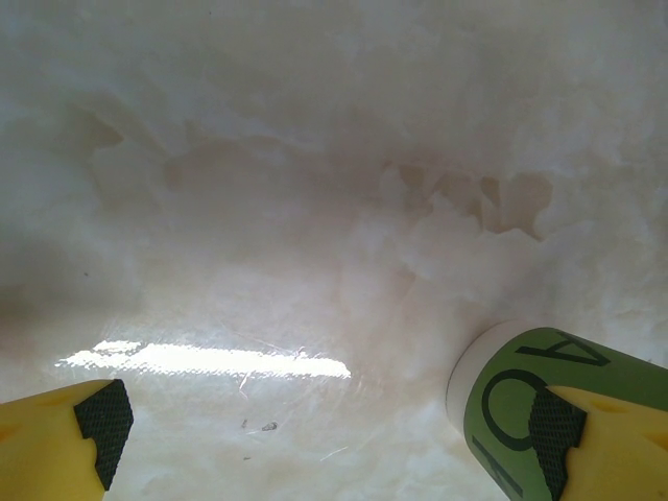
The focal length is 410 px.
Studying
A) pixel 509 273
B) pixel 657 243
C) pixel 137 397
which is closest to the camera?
pixel 137 397

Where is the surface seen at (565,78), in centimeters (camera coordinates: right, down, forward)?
(9.2, -6.8, 15.7)

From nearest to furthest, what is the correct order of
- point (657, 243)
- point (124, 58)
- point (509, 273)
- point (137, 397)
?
point (124, 58) < point (137, 397) < point (509, 273) < point (657, 243)

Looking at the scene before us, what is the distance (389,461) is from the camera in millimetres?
176

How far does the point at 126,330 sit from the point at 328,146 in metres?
0.08

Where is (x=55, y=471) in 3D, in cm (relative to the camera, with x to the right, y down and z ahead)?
(-4.8, 3.8, 7.1)

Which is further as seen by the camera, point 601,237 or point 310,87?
point 601,237

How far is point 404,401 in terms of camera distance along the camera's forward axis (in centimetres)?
17.0

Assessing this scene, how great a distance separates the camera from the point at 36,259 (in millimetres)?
105

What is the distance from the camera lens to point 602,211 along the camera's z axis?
18.6cm

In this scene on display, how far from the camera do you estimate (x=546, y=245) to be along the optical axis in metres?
0.18

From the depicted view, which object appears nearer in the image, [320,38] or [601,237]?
[320,38]

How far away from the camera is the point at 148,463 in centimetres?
13.2

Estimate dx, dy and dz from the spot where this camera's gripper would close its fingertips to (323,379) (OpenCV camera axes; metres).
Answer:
(-0.002, 0.012, 0.056)

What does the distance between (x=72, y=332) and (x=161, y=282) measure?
0.03 metres

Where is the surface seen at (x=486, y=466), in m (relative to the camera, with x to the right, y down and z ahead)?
(0.061, 0.082, 0.156)

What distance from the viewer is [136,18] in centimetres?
9.9

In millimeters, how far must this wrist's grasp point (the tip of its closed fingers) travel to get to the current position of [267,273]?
50

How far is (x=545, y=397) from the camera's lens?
0.294 feet

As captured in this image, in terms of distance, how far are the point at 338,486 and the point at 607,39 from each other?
209mm

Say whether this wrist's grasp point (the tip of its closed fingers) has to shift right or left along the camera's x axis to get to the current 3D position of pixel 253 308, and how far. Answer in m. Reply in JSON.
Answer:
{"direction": "left", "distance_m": 0.025}

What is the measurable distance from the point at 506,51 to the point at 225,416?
0.16 meters

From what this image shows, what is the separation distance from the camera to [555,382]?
0.469ft

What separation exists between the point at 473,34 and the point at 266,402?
14.4cm

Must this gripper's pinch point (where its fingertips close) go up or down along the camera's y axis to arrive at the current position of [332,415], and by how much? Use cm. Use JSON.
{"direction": "down", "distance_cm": 2.8}

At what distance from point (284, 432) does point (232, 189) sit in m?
0.09

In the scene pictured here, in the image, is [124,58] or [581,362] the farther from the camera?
[581,362]
